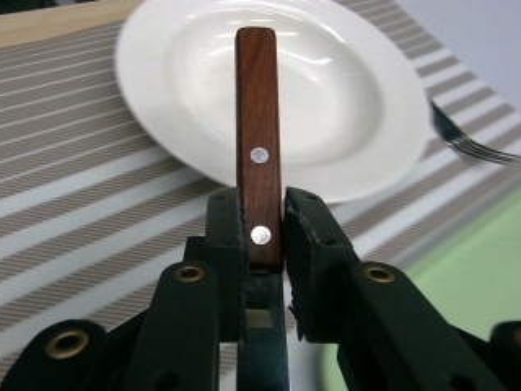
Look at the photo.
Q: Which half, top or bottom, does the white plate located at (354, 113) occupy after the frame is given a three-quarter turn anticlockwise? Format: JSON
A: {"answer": "bottom"}
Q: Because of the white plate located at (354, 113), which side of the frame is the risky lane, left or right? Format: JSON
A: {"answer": "right"}
